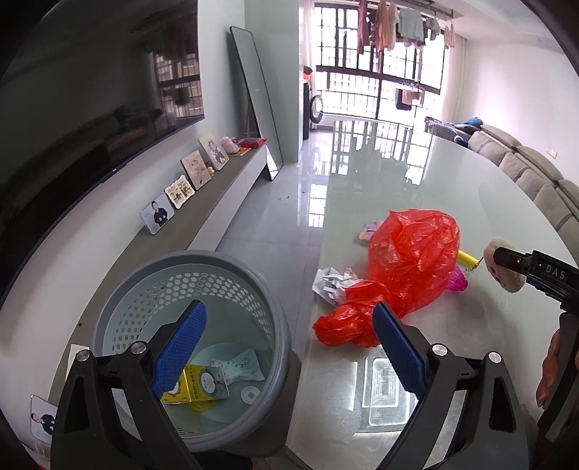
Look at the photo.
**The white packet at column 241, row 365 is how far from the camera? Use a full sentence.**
The distance from the camera to the white packet at column 241, row 365 is 37.5cm.

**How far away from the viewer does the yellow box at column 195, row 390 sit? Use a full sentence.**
The yellow box at column 195, row 390 has a depth from the camera of 26.0cm.

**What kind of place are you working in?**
A home living room

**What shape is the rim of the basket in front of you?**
The basket's rim is round.

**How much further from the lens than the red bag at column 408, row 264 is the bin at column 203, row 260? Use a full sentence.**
The depth gap between the red bag at column 408, row 264 and the farther bin at column 203, row 260 is 12.6cm.

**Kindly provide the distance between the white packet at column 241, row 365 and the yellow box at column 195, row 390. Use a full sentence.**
The distance separating the white packet at column 241, row 365 and the yellow box at column 195, row 390 is roughly 12.6cm.

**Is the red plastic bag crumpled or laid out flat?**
Crumpled

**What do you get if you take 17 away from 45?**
28

